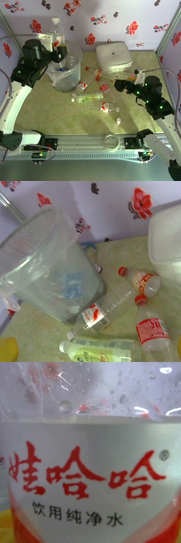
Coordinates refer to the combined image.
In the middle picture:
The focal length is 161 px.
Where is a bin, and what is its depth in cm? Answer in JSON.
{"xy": [39, 271], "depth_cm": 33.4}
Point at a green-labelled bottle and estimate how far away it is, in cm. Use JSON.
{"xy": [101, 356], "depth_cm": 35.0}
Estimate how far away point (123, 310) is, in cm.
44.4
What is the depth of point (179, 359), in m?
0.32
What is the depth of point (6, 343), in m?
0.08
